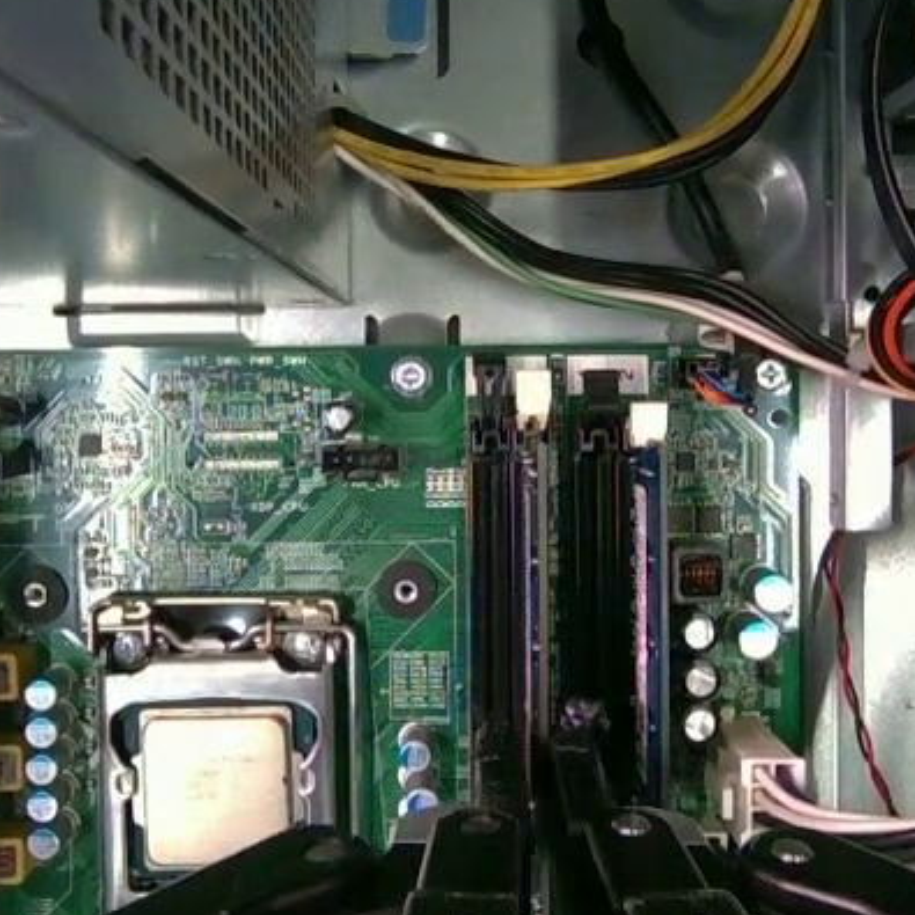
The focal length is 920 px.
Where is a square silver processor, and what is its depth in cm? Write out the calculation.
Pixel: (216, 767)
Opposite edges: (137, 788), (293, 788)
Apparent size = 293 - 137 = 156 px
Actual size: about 3.1 cm
Distance = focal length * actual size / apparent size = 920 * 3.1 / 156 = 18.3 cm
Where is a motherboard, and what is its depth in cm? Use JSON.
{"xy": [103, 617], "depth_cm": 18.1}
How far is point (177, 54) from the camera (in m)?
0.081
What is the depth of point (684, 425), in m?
0.187
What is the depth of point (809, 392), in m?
0.194
